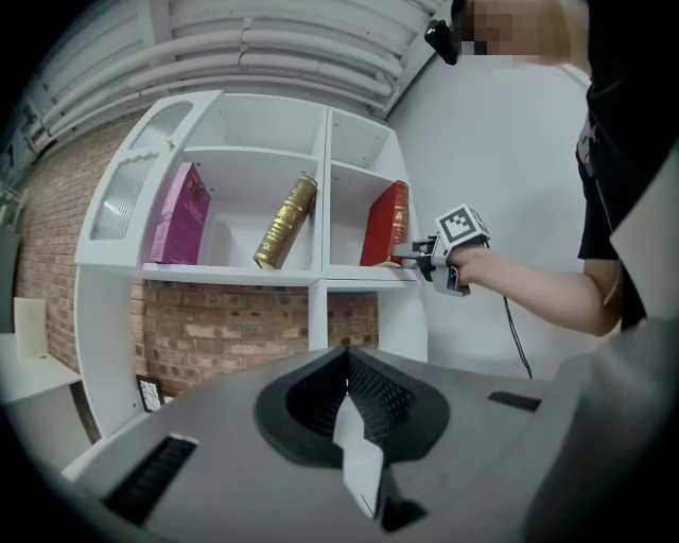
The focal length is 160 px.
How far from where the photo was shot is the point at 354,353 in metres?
0.095

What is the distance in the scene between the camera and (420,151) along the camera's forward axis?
0.805 m

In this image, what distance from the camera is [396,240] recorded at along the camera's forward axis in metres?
0.392

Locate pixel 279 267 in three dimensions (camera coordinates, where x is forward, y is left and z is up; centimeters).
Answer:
(34.3, 14.2, 0.3)

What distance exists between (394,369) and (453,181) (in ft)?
2.913

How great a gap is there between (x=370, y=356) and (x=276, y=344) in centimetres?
57.0

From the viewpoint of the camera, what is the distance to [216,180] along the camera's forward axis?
0.397 m

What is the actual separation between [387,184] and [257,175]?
411mm

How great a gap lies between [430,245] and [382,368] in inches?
11.11

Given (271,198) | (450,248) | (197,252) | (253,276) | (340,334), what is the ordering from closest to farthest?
(450,248) → (253,276) → (197,252) → (271,198) → (340,334)

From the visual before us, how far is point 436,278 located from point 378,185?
36.1 centimetres

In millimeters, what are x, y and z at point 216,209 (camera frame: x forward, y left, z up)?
(480, 464, 220)

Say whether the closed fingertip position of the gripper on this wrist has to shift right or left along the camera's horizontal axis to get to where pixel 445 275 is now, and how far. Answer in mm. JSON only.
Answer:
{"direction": "right", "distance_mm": 183}

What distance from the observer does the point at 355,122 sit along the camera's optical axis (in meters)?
0.506

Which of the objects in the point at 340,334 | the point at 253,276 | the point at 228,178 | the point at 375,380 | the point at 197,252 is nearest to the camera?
the point at 375,380

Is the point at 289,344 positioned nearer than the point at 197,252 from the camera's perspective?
No

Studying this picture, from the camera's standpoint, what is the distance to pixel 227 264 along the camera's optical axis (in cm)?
47.3

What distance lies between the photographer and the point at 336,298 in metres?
0.657

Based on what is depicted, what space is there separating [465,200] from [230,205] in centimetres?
96.6

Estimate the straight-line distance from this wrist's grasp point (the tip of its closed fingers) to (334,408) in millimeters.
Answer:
47

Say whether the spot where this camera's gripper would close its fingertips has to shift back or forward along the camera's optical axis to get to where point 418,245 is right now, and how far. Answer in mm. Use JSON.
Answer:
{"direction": "forward", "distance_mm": 198}

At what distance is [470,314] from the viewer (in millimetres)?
554

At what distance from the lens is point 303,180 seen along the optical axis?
338 mm

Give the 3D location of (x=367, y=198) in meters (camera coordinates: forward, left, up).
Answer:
(0.558, -0.089, 0.259)

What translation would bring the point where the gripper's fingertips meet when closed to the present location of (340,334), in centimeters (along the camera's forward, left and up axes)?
(52.3, 2.2, -21.7)

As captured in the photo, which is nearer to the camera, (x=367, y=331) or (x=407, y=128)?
(x=367, y=331)

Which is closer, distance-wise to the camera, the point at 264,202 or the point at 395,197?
the point at 395,197
